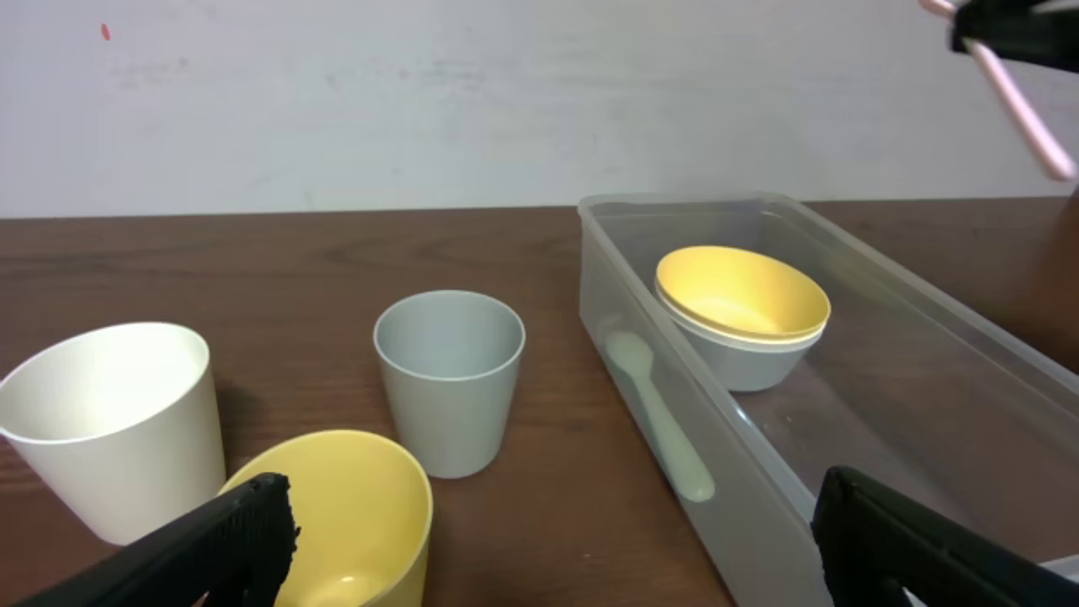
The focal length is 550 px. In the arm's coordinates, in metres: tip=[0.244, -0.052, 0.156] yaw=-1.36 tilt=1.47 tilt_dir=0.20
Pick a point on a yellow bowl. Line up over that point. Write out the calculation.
Yellow bowl: at (735, 289)
Spot straight below the gripper: below the picture
Gap right in the picture ≈ 0.161 m
Gap up in the picture ≈ 0.300 m
Picture right, in the arm's axes = (cos(yaw), sin(yaw)) = (cos(-1.36), sin(-1.36)) = (0.209, -0.978)
Picture up, in the arm's axes = (-sin(yaw), cos(yaw)) = (0.978, 0.209)
Move = gap right × picture right + gap up × picture up = 0.161 × (0.209, -0.978) + 0.300 × (0.978, 0.209) = (0.327, -0.095) m
New position = tip + move = (0.244, -0.052) + (0.327, -0.095) = (0.571, -0.147) m
Length of the move = √(0.327² + (-0.095)²) = 0.341 m
Lined up before the move (within 0.02 m)? 0.341 ≥ 0.02, so no
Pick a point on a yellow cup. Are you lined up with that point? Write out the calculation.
Yellow cup: at (361, 503)
Spot straight below the gripper: below the picture
Gap right in the picture ≈ -0.064 m
Gap up in the picture ≈ 0.089 m
Picture right, in the arm's axes = (cos(yaw), sin(yaw)) = (cos(-1.36), sin(-1.36)) = (0.209, -0.978)
Picture up, in the arm's axes = (-sin(yaw), cos(yaw)) = (0.978, 0.209)
Move = gap right × picture right + gap up × picture up = -0.064 × (0.209, -0.978) + 0.089 × (0.978, 0.209) = (0.074, 0.081) m
New position = tip + move = (0.244, -0.052) + (0.074, 0.081) = (0.318, 0.029) m
Length of the move = √(0.074² + 0.081²) = 0.110 m
Lined up (within 0.02 m)? 0.110 ≥ 0.02, so no
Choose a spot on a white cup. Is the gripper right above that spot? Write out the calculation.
White cup: at (125, 462)
Spot straight below the gripper: below the picture
Gap right in the picture ≈ -0.159 m
Gap up in the picture ≈ 0.090 m
Picture right, in the arm's axes = (cos(yaw), sin(yaw)) = (cos(-1.36), sin(-1.36)) = (0.209, -0.978)
Picture up, in the arm's axes = (-sin(yaw), cos(yaw)) = (0.978, 0.209)
Move = gap right × picture right + gap up × picture up = -0.159 × (0.209, -0.978) + 0.090 × (0.978, 0.209) = (0.055, 0.174) m
New position = tip + move = (0.244, -0.052) + (0.055, 0.174) = (0.299, 0.122) m
Length of the move = √(0.055² + 0.174²) = 0.182 m
Lined up (within 0.02 m)? 0.182 ≥ 0.02, so no
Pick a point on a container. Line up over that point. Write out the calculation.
Container: at (919, 398)
Spot straight below the gripper: below the picture
Gap right in the picture ≈ 0.246 m
Gap up in the picture ≈ 0.190 m
Picture right, in the arm's axes = (cos(yaw), sin(yaw)) = (cos(-1.36), sin(-1.36)) = (0.209, -0.978)
Picture up, in the arm's axes = (-sin(yaw), cos(yaw)) = (0.978, 0.209)
Move = gap right × picture right + gap up × picture up = 0.246 × (0.209, -0.978) + 0.190 × (0.978, 0.209) = (0.237, -0.201) m
New position = tip + move = (0.244, -0.052) + (0.237, -0.201) = (0.481, -0.253) m
Length of the move = √(0.237² + (-0.201)²) = 0.311 m
Lined up before the move (within 0.02 m)? 0.311 ≥ 0.02, so no
